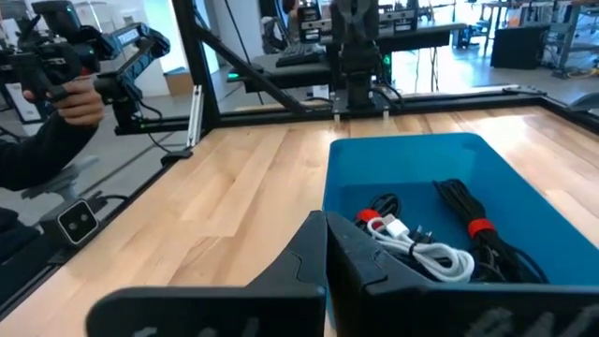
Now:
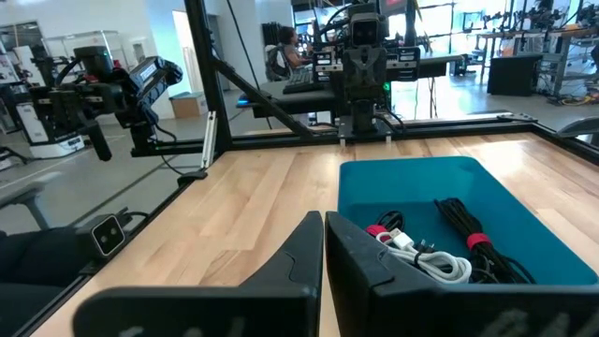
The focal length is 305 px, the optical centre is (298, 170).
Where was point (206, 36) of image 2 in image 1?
[188, 1]
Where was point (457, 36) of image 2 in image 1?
[461, 5]
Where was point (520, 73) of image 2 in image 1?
[526, 44]
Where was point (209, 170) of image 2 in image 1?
[194, 149]
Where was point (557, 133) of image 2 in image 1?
[568, 106]
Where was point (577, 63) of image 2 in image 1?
[586, 33]
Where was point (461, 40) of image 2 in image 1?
[466, 10]
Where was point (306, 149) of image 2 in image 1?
[298, 125]
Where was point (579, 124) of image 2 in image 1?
[591, 97]
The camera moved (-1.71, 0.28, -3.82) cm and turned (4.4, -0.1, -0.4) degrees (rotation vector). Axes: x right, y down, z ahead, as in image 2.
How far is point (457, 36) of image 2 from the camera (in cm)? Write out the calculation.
In image 1: (461, 5)
Lens distortion: small
Corrected for the turn = (461, 5) rotated by (-4.4, 0.1, 0.4) degrees = (457, 35)
Disparity in y = 35 - 36 = -1 px, too small to triangulate
Depth: about 406.4 cm
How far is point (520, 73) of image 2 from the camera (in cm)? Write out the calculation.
In image 1: (526, 44)
Lens distortion: small
Corrected for the turn = (526, 44) rotated by (-4.4, 0.1, 0.4) degrees = (521, 72)
Disparity in x = 521 - 520 = 1 px, too small to triangulate
Depth: about 355.3 cm
